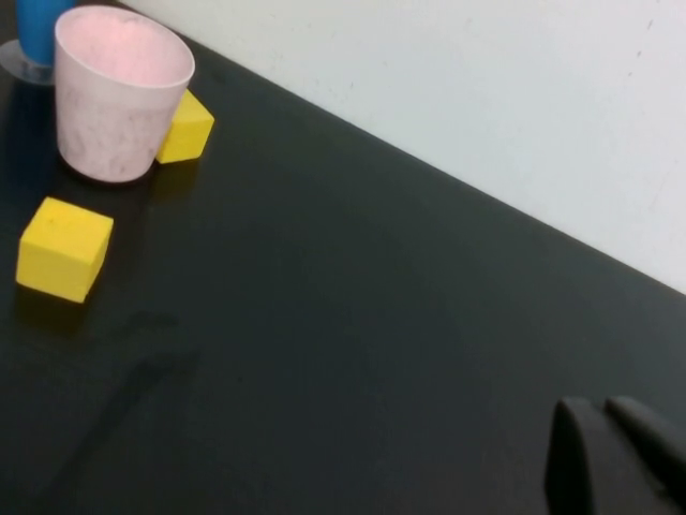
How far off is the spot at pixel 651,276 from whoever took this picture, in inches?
Around 27.1 inches.
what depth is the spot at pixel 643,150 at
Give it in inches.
I'd say 23.9 inches.
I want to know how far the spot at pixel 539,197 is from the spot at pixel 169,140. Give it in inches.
That's roughly 14.9 inches.
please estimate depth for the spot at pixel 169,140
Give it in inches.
18.6 inches.
